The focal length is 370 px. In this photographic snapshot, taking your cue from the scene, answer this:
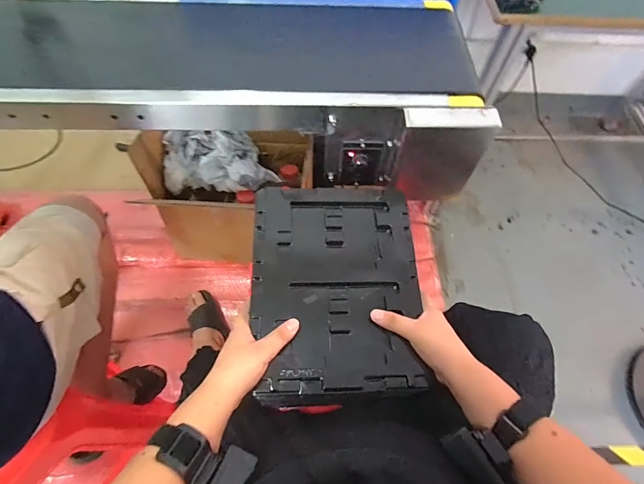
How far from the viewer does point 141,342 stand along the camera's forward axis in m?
1.091

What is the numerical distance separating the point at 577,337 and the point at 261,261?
114.2 cm

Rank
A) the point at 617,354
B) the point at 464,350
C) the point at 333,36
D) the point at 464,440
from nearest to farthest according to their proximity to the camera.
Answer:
the point at 464,440, the point at 464,350, the point at 333,36, the point at 617,354

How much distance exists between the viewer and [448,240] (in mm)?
1335

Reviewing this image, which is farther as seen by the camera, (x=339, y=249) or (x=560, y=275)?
(x=560, y=275)

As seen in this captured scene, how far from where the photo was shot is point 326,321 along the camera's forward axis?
0.469m

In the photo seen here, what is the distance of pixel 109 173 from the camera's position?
4.947 ft

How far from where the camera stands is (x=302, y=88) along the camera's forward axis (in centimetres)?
100.2

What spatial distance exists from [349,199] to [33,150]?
4.719ft

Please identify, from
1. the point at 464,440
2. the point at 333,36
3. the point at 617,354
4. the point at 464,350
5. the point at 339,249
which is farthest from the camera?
the point at 617,354

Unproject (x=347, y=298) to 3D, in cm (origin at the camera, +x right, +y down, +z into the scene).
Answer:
(3.3, 7.3, 48.1)

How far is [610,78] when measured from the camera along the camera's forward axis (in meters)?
1.467

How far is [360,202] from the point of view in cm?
55.5

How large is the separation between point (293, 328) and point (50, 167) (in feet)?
4.869

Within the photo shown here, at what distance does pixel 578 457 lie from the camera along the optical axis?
13.19 inches

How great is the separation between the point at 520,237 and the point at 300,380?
1235 mm

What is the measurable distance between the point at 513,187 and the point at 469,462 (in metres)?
1.299

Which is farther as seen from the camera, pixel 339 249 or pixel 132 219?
pixel 132 219

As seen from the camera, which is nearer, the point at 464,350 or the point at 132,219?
the point at 464,350

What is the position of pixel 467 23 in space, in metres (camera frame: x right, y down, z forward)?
(0.511, -0.769, 1.308)

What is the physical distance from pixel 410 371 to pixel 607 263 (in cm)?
125.8

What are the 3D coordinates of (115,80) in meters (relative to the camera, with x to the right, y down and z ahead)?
(-0.504, -0.394, 0.909)

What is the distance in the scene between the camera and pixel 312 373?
434 millimetres
